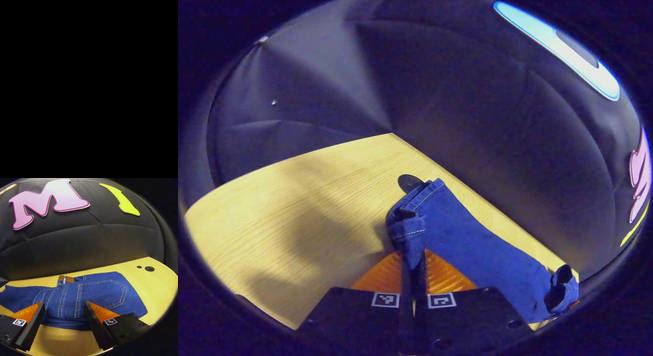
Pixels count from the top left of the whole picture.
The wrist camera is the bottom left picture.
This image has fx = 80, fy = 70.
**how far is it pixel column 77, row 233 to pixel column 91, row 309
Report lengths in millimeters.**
~289 mm.

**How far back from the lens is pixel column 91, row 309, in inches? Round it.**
~4 in.

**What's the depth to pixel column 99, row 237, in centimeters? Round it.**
~31 cm.

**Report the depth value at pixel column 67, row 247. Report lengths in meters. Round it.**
~0.31 m.

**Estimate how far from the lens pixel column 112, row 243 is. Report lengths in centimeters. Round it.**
~34 cm.

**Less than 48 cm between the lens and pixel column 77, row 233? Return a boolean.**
True

